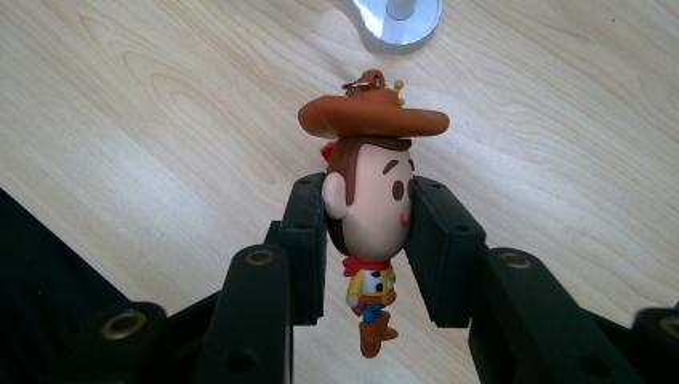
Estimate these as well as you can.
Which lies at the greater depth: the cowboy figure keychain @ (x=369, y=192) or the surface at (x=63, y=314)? The surface at (x=63, y=314).
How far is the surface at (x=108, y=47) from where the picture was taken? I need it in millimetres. About 267 mm.
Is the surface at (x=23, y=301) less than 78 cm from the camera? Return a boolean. True
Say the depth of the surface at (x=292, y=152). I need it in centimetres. About 25.8 cm.
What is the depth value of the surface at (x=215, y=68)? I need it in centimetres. About 26.3 cm.
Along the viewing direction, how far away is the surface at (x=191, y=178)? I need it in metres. About 0.259 m.
